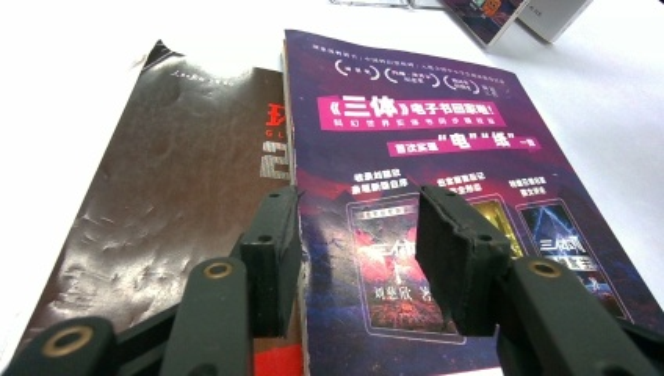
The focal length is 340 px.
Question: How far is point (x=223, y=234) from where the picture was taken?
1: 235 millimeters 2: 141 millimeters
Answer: 2: 141 millimeters

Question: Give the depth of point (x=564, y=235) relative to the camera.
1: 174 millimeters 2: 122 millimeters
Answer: 1: 174 millimeters

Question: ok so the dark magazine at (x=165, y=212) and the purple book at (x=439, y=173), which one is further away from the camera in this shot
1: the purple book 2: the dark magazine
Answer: 1: the purple book

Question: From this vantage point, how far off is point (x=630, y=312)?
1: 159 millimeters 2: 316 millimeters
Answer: 1: 159 millimeters

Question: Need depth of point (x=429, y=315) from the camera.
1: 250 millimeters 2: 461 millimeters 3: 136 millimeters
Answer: 3: 136 millimeters

